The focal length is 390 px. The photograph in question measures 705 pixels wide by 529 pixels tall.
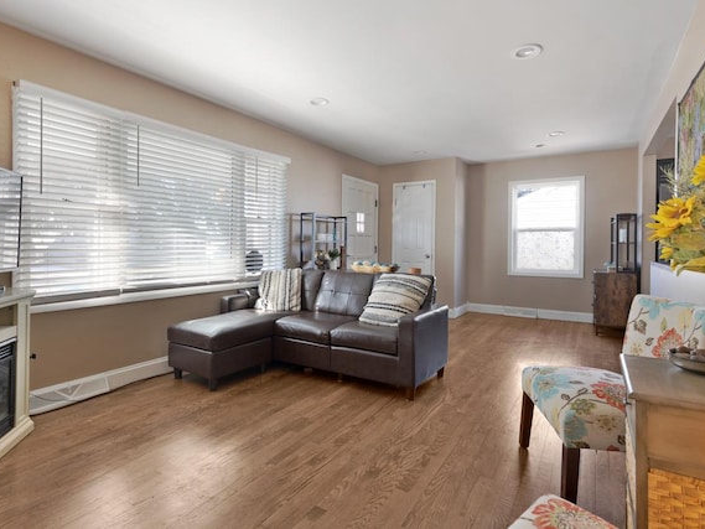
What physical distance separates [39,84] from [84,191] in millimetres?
739

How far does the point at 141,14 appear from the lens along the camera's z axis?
2445 mm

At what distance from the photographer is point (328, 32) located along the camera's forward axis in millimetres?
2610

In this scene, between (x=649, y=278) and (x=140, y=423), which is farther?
(x=649, y=278)

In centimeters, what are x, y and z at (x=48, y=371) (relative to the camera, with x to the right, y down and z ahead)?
(-214, 75, 281)

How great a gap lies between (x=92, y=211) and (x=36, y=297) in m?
0.73

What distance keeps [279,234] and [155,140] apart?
1.71 metres

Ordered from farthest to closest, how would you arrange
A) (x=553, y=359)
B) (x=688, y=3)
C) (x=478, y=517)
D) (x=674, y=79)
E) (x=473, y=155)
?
(x=473, y=155) → (x=553, y=359) → (x=674, y=79) → (x=688, y=3) → (x=478, y=517)

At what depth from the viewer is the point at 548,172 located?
6.00 meters

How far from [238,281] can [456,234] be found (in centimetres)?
351

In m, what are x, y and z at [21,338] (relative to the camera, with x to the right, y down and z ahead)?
(-1.96, 0.44, 2.37)

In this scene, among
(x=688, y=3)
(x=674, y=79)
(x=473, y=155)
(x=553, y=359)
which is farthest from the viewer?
(x=473, y=155)

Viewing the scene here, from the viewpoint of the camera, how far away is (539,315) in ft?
20.1

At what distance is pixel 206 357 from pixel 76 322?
0.98 m

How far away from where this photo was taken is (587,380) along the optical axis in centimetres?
179

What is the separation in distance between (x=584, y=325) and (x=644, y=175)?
7.18 feet

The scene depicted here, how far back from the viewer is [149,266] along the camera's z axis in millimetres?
3437

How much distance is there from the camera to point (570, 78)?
10.6 ft

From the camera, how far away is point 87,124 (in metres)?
3.01

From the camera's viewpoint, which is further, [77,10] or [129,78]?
[129,78]

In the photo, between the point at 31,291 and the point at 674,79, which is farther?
the point at 674,79

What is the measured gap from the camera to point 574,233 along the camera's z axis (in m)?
5.86

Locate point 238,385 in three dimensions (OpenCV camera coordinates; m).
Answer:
(-0.92, 0.98, 3.19)
